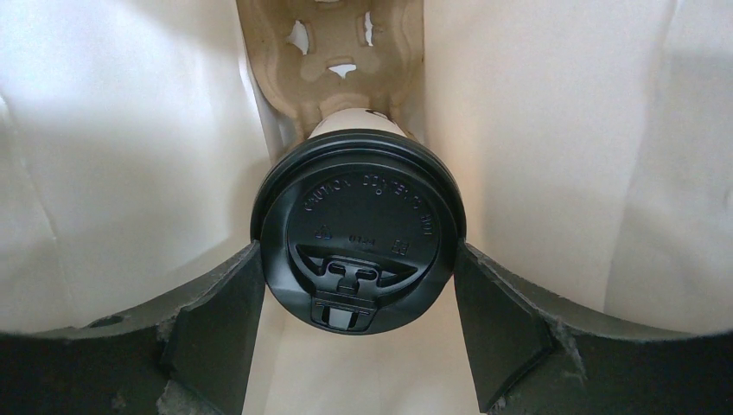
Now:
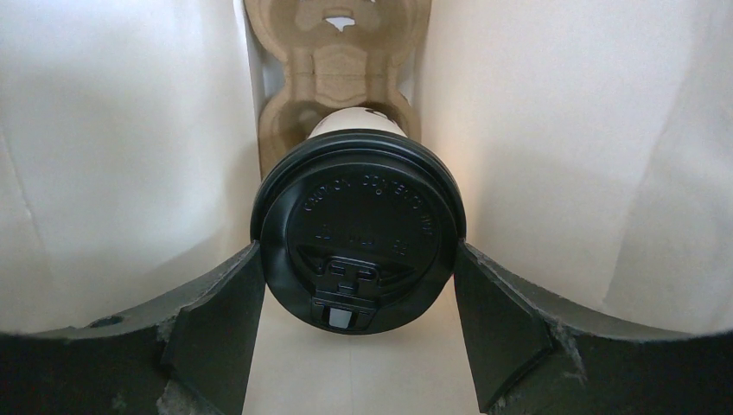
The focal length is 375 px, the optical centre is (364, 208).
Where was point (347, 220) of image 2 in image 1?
moved
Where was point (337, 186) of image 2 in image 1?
moved
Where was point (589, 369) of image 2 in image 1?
on the gripper
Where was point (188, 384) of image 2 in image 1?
on the gripper
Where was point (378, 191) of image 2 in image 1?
moved
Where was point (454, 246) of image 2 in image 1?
on the gripper
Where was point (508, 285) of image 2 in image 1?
on the gripper
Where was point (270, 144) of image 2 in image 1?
hidden
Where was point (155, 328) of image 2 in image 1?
on the gripper
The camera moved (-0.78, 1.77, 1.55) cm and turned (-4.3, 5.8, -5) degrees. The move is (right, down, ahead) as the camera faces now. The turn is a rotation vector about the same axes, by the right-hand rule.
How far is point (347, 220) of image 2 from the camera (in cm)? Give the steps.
Same point in image 1: it moved, so can't triangulate
Depth ~ 14.0 cm
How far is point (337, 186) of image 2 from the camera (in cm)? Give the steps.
Same point in image 1: it moved, so can't triangulate
Depth ~ 13.4 cm
